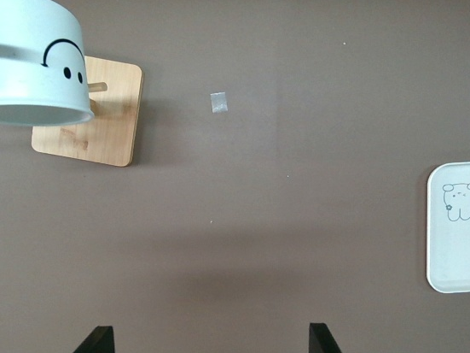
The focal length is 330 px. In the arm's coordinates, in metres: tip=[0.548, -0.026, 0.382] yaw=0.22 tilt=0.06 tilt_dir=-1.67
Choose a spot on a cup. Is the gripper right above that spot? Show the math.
Cup: pixel (26, 64)
Spot straight below the gripper: (233, 210)
Offset right in the picture ≈ -0.145 m
Offset up in the picture ≈ 0.158 m
Picture right, in the arm's axes = (cos(yaw), sin(yaw)) = (cos(0.22), sin(0.22)) = (0.976, 0.218)
Picture up, in the arm's axes = (-sin(yaw), cos(yaw)) = (-0.218, 0.976)
Move = offset right × picture right + offset up × picture up = -0.145 × (0.976, 0.218) + 0.158 × (-0.218, 0.976) = (-0.176, 0.123) m
Goal = tip + move = (0.548, -0.026) + (-0.176, 0.123) = (0.372, 0.097) m
Length of the move = √((-0.176)² + 0.123²) = 0.215 m
Lined up (within 0.02 m)? 0.215 ≥ 0.02, so no
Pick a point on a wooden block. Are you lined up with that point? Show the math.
Wooden block: pixel (104, 139)
Spot straight below the gripper: (233, 210)
Offset right in the picture ≈ -0.202 m
Offset up in the picture ≈ 0.119 m
Picture right, in the arm's axes = (cos(yaw), sin(yaw)) = (cos(0.22), sin(0.22)) = (0.976, 0.218)
Picture up, in the arm's axes = (-sin(yaw), cos(yaw)) = (-0.218, 0.976)
Move = offset right × picture right + offset up × picture up = -0.202 × (0.976, 0.218) + 0.119 × (-0.218, 0.976) = (-0.223, 0.072) m
Goal = tip + move = (0.548, -0.026) + (-0.223, 0.072) = (0.325, 0.046) m
Length of the move = √((-0.223)² + 0.072²) = 0.234 m
Lined up (within 0.02 m)? 0.234 ≥ 0.02, so no
